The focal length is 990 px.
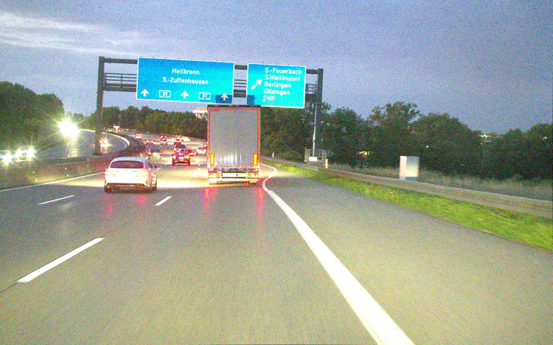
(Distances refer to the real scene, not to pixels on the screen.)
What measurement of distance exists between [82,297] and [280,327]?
2693 millimetres

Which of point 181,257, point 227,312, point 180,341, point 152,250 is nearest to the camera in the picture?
point 180,341

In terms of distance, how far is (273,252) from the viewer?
15643 millimetres

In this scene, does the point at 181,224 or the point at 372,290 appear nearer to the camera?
the point at 372,290

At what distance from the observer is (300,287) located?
1156 centimetres

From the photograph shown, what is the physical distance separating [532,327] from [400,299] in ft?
6.47

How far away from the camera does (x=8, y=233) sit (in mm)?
18638

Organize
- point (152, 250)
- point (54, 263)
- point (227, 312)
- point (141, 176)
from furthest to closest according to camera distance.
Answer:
1. point (141, 176)
2. point (152, 250)
3. point (54, 263)
4. point (227, 312)

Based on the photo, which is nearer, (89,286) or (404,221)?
(89,286)

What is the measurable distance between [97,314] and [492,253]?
26.3ft

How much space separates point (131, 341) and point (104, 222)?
14448 millimetres

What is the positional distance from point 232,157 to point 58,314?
1438 inches

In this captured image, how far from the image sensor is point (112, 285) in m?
11.6

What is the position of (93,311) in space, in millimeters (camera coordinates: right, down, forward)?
(-1782, 1400, 9724)

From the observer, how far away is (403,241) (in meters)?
17.7

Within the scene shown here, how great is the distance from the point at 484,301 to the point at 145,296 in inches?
145

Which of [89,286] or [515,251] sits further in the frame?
[515,251]

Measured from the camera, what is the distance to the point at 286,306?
10210 millimetres

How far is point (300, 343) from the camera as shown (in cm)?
811

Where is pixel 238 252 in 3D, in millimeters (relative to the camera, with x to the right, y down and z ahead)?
(-580, 1316, 15603)

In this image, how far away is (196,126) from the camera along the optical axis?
4595cm

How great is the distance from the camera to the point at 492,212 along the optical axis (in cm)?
2261

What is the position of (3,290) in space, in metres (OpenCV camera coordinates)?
(-3.09, 1.37, 11.23)
